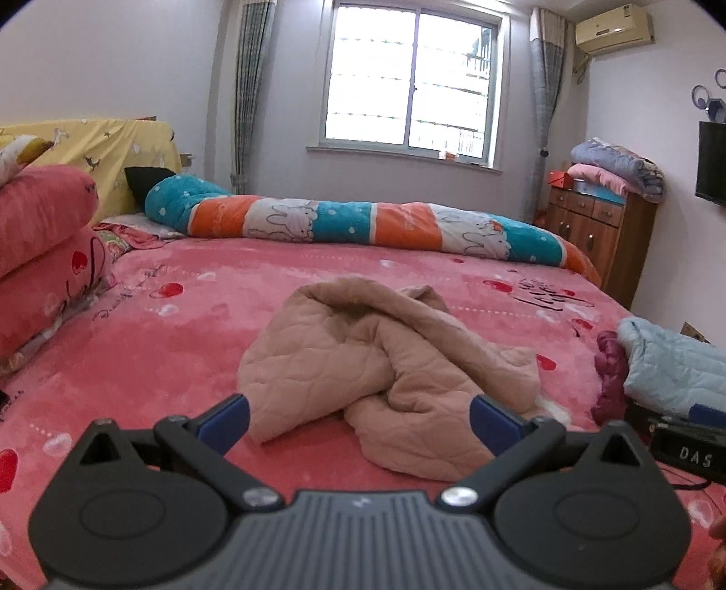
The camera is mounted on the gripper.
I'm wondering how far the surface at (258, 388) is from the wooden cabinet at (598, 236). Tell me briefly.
About 191.9 cm.
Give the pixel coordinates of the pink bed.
(182, 346)
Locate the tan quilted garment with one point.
(376, 358)
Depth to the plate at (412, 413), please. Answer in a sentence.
I can't spot any plate.
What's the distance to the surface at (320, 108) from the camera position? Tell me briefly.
209.8 cm or so.
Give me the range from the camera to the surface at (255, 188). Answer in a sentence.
The camera is 229.4 cm from the surface at (255, 188).
